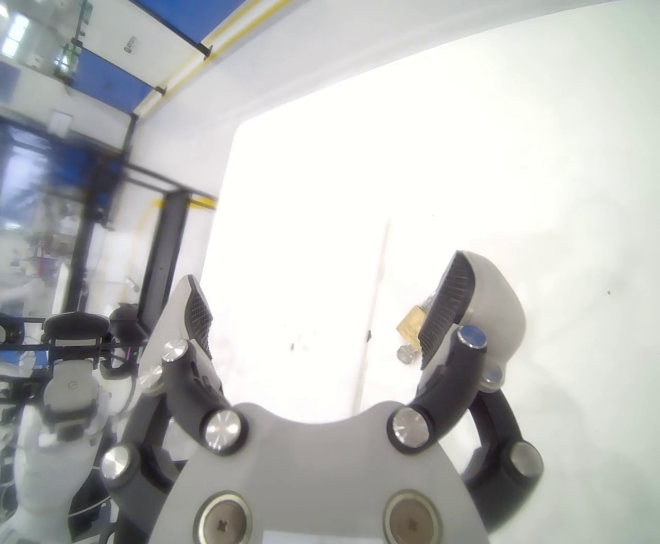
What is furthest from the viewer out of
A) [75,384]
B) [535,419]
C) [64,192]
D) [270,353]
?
[64,192]

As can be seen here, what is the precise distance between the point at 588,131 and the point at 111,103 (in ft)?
13.679

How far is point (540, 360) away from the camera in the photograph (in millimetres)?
189

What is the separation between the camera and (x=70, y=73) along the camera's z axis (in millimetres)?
2334

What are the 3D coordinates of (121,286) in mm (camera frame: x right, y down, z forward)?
(-1914, 225, 2229)

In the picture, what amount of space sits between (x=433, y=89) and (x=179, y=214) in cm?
127.1

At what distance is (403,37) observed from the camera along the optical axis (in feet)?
3.583

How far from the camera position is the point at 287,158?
0.426 m

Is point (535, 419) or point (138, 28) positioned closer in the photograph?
point (535, 419)

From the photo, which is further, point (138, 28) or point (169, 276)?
point (138, 28)

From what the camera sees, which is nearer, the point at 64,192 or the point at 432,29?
the point at 432,29

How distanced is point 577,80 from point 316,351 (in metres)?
0.385

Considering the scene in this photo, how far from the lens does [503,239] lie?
0.715ft

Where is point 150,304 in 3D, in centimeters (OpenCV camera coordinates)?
(-90.6, 21.3, 123.6)

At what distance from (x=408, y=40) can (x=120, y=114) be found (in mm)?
3383

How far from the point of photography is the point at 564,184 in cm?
19.6

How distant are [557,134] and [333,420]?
0.369 metres

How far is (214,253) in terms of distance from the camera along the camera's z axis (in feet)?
1.734

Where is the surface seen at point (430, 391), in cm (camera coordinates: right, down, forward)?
(2.9, 3.6, 6.9)

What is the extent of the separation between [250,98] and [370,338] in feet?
7.056

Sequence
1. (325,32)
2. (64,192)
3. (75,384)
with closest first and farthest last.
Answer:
(75,384) < (325,32) < (64,192)

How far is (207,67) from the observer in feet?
8.158

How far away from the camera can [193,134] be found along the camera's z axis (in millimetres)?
2342
